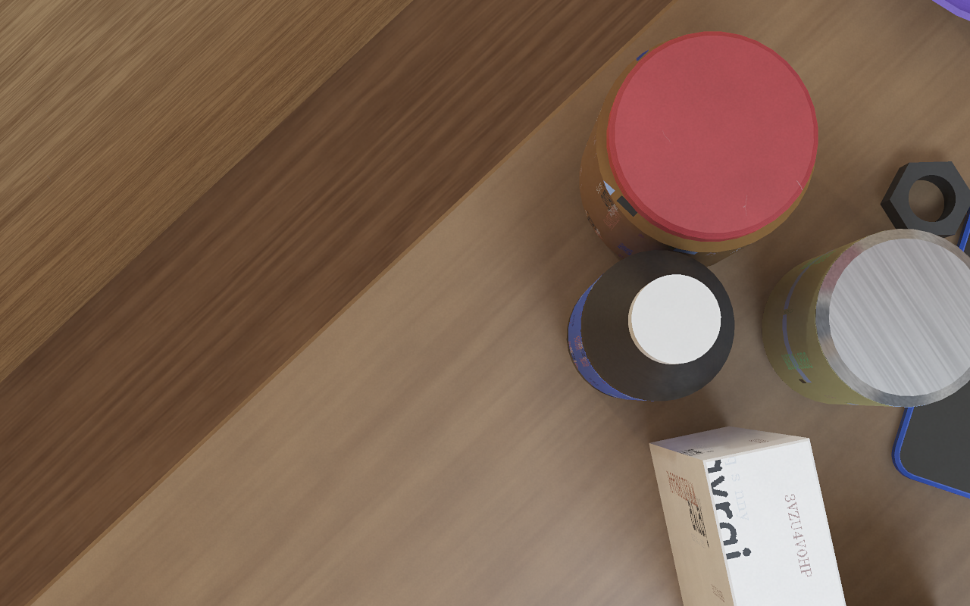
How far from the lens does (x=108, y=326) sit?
155.9 cm

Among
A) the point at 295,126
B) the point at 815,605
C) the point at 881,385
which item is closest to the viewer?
the point at 815,605

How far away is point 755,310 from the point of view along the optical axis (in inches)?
27.56

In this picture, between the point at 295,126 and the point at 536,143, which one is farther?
the point at 295,126

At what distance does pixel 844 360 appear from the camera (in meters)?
0.577

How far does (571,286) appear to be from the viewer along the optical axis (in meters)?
0.701

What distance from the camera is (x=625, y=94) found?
572 millimetres

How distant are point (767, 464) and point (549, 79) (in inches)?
42.76

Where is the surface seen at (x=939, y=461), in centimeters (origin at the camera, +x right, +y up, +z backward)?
(19.9, -6.9, -68.8)

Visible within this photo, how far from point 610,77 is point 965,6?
0.157 meters

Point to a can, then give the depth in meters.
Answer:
(874, 322), 0.578 meters

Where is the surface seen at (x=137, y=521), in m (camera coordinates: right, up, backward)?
(-0.153, -0.096, -0.695)

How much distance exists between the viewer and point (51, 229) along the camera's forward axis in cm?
126.7

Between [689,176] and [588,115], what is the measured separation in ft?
0.468

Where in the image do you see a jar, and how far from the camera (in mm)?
(699, 148), 571 mm

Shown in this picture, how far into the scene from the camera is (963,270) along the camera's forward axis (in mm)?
579

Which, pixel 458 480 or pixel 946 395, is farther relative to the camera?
pixel 458 480

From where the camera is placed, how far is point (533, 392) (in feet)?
2.290
